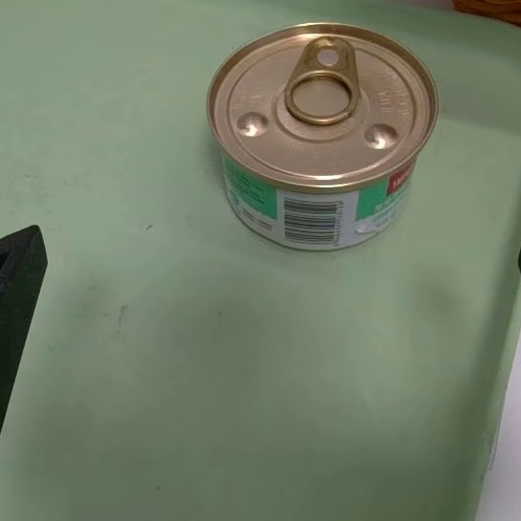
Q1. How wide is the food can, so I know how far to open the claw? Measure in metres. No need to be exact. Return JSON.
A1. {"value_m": 0.06}

